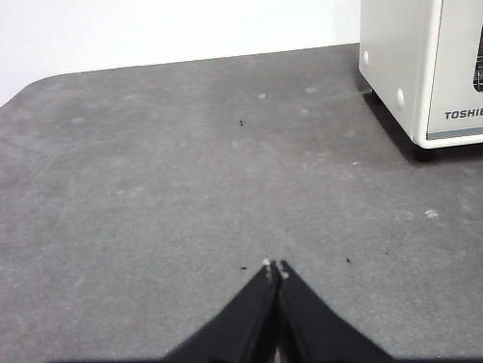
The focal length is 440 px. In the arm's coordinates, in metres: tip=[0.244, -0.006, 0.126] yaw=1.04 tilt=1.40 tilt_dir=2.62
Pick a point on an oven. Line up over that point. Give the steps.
Oven: pixel (471, 46)
Where the gripper would land: below the image
Gap right in the image ≈ 0.148 m
Gap up in the image ≈ 0.247 m
Image right, in the arm's axes = (cos(yaw), sin(yaw)) = (cos(1.04), sin(1.04)) = (0.506, 0.862)
Image up, in the arm's axes = (-sin(yaw), cos(yaw)) = (-0.862, 0.506)
Move = gap right × image right + gap up × image up = 0.148 × (0.506, 0.862) + 0.247 × (-0.862, 0.506) = (-0.138, 0.253) m
Target = tip + move = (0.244, -0.006) + (-0.138, 0.253) = (0.106, 0.247) m
Length of the move = √((-0.138)² + 0.253²) = 0.288 m
Lined up before moving (within 0.02 m)? 0.288 ≥ 0.02, so no
